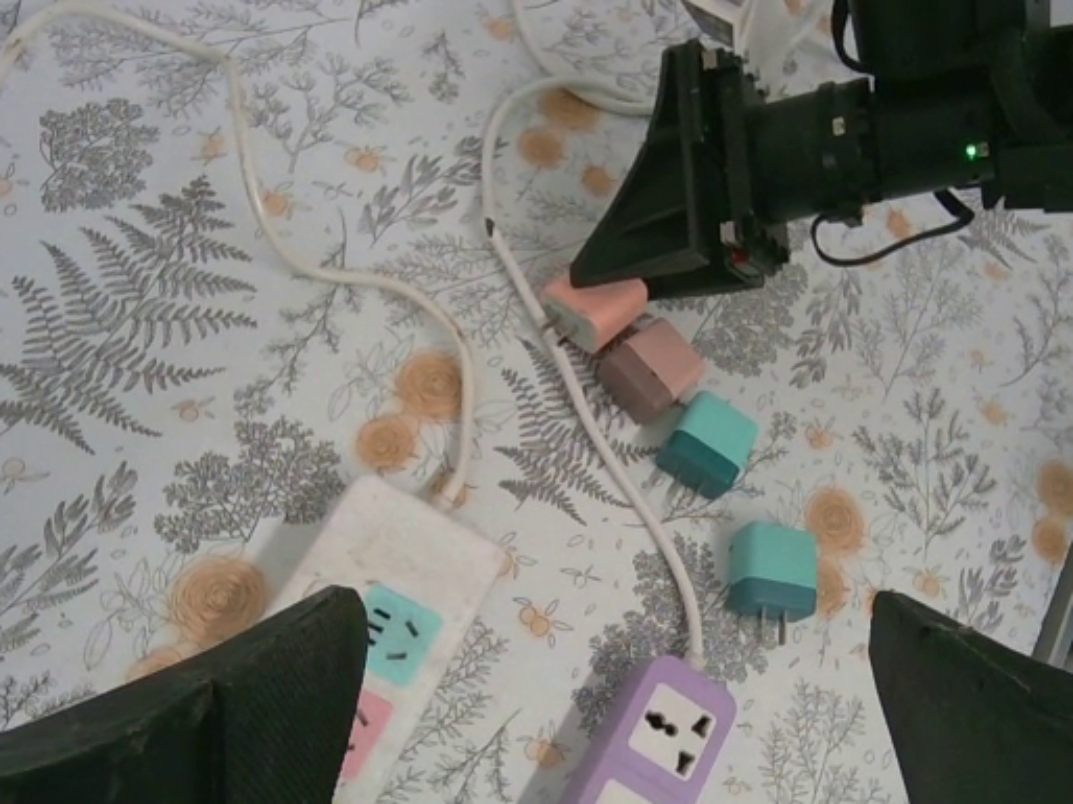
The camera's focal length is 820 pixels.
Would you say the teal adapter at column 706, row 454 is narrower than 20 millimeters? -> No.
Should the teal adapter go left or right if it is to be horizontally centred in this photo? -> Left.
